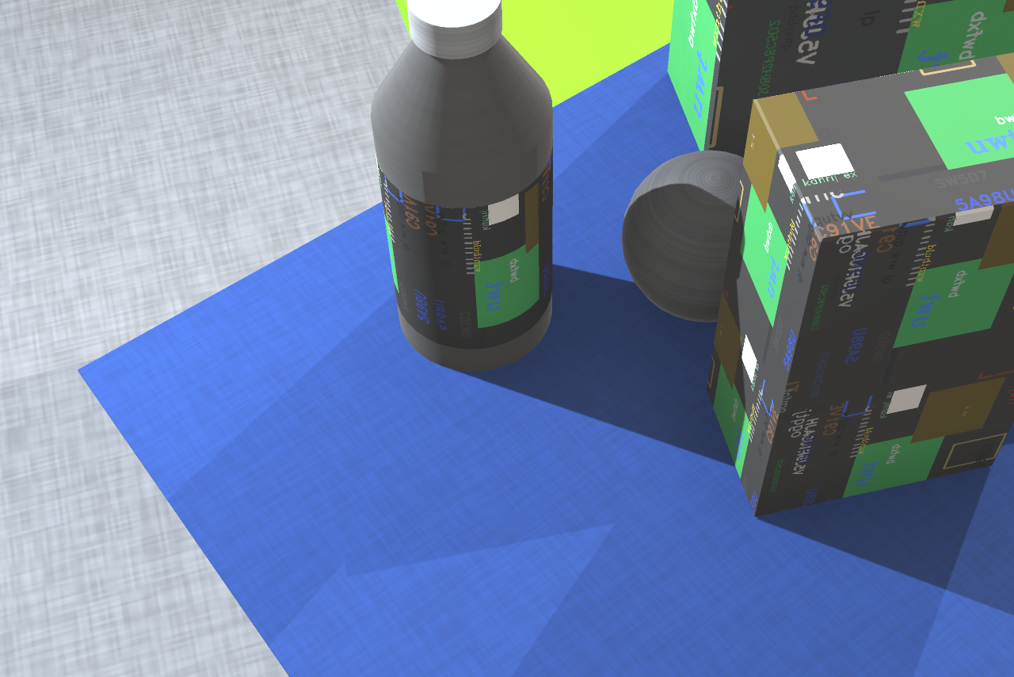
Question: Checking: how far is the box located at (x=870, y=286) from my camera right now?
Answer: 409 millimetres.

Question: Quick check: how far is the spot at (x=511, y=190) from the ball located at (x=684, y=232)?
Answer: 77 millimetres.

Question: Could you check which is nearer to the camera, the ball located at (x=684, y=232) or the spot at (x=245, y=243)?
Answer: The ball located at (x=684, y=232).

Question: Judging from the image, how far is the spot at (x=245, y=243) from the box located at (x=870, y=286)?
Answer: 1116 millimetres.

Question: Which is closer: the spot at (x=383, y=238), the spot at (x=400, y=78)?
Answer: The spot at (x=400, y=78).

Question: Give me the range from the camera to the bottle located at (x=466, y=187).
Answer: 467 millimetres.

